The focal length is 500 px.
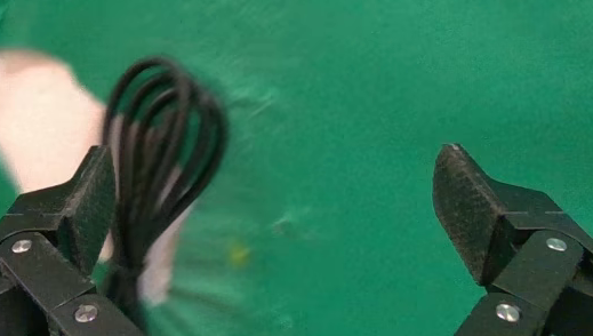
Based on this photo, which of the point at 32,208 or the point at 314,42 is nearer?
the point at 32,208

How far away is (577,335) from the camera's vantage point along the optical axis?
0.11 m

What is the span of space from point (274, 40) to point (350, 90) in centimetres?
4.7

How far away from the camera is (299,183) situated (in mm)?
269

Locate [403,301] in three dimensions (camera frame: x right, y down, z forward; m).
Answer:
(0.057, 0.071, 0.279)

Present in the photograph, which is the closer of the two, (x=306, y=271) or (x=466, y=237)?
(x=466, y=237)

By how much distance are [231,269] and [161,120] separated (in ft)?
0.29

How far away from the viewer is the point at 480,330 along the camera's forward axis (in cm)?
8.7

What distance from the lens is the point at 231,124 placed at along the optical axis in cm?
26.4

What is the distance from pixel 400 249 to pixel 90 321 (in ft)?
0.70

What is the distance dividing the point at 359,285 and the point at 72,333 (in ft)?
0.70

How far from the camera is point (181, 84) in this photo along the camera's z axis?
256mm

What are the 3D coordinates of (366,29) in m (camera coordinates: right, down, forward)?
(0.035, -0.071, 0.256)

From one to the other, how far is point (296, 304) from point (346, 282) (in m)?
0.03

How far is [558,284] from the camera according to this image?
9.9 cm

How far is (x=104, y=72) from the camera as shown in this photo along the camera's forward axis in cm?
26.1

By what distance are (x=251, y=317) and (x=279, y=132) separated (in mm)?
104

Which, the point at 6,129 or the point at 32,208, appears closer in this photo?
the point at 32,208

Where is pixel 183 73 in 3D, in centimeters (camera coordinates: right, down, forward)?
(-6.0, -5.0, 25.6)

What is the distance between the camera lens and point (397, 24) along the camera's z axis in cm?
25.5

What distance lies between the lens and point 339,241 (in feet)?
0.90
